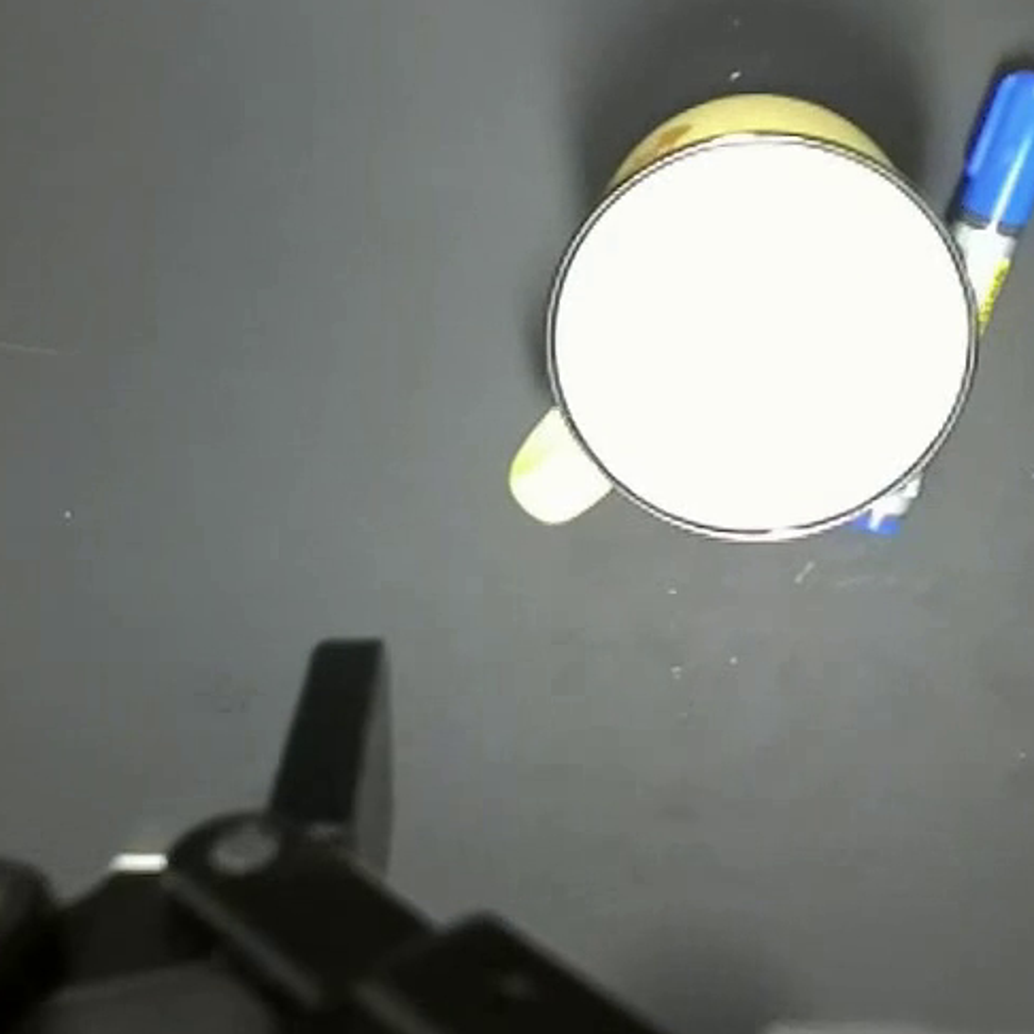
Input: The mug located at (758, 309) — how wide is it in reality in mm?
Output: Around 97 millimetres, I'd say.
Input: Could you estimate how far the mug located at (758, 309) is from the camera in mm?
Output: 353 millimetres from the camera.
